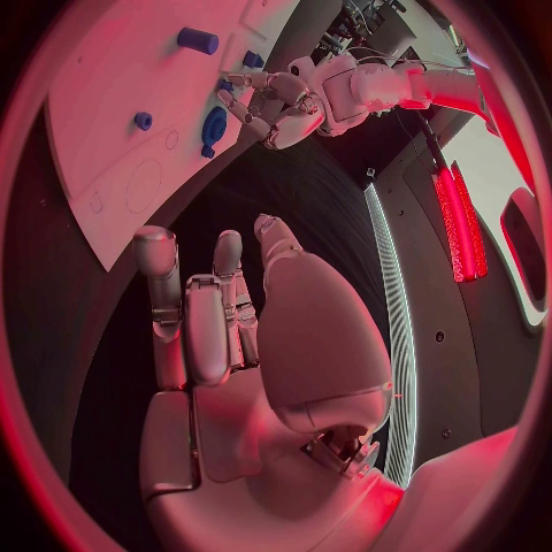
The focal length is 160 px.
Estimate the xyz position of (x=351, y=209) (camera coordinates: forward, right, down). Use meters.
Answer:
(2.007, 1.160, -0.768)

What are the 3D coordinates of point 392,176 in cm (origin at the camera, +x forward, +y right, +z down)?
(219.8, 232.2, -152.4)

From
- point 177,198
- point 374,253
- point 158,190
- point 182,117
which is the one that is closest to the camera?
point 182,117

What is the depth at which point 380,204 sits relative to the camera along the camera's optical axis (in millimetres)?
2406

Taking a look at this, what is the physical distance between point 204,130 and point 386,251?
2640 millimetres

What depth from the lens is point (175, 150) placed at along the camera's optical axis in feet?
0.558

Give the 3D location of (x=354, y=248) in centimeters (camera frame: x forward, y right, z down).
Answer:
(163.1, 96.0, -24.7)

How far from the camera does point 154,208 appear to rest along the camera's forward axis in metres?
0.197

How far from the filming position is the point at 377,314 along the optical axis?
58.31 inches

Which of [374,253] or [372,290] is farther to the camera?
[374,253]

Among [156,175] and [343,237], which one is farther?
[343,237]

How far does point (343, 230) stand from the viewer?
159.5 centimetres

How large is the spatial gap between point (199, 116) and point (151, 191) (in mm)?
115

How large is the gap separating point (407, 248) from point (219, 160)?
2.425 metres

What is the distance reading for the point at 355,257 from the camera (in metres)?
1.581

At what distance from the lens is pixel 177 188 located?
233 mm

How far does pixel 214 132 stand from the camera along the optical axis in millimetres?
214

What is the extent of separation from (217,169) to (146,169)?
0.296m

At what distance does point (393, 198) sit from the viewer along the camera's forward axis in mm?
2094

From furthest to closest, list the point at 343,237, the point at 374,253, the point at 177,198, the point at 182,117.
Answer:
the point at 374,253
the point at 343,237
the point at 177,198
the point at 182,117

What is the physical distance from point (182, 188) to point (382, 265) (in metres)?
2.580

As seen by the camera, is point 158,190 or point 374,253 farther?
point 374,253

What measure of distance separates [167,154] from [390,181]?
11.367 feet
